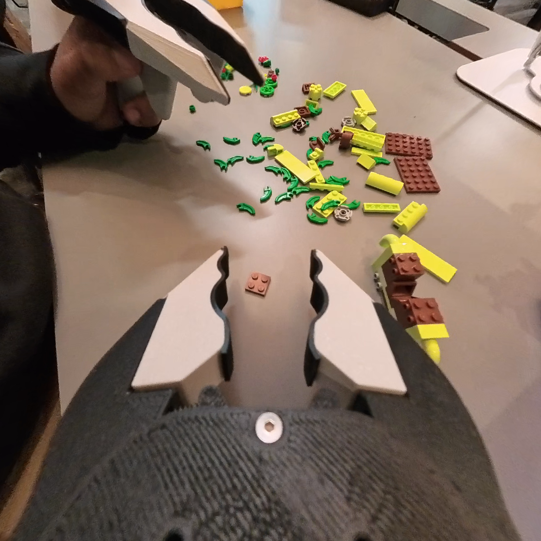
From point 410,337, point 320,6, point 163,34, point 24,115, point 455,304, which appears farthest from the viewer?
point 320,6

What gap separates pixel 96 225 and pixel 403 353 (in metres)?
0.24

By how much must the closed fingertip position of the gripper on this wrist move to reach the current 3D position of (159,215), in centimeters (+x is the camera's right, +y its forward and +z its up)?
(-10.1, 5.4, 3.6)

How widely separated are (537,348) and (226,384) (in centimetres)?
21.5

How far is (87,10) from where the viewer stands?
13.1cm

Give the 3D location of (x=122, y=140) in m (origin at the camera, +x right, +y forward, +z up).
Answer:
(-0.164, 0.251, 0.144)

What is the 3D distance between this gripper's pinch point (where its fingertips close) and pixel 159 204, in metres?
0.13

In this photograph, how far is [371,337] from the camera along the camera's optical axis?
76mm

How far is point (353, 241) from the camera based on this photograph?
19.6 centimetres

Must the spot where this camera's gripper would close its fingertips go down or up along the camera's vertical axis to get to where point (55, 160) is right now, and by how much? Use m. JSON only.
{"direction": "up", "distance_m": 0.101}

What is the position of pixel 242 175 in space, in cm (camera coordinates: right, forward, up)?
(-2.8, 23.0, 9.6)

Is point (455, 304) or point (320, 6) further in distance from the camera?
point (320, 6)

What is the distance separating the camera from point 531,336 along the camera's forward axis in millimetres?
161

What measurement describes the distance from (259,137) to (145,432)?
0.898 feet

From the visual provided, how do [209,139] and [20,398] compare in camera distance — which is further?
[209,139]

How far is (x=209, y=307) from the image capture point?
8.7 cm

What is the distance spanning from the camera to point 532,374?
0.492ft

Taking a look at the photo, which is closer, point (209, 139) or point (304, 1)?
point (209, 139)

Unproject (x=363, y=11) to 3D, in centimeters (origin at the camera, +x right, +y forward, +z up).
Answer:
(16.5, 40.3, 46.0)

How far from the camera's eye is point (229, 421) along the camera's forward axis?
0.05 meters

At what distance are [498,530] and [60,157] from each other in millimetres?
367

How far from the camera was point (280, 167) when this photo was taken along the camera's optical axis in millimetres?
235

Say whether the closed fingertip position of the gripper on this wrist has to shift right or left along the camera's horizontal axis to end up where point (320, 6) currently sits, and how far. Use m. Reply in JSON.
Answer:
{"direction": "right", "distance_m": 0.093}

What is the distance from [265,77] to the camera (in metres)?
0.31

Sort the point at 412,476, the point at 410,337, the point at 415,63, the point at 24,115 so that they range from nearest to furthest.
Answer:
the point at 412,476
the point at 410,337
the point at 24,115
the point at 415,63

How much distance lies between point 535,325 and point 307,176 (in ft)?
0.70

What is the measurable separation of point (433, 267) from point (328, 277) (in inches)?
5.08
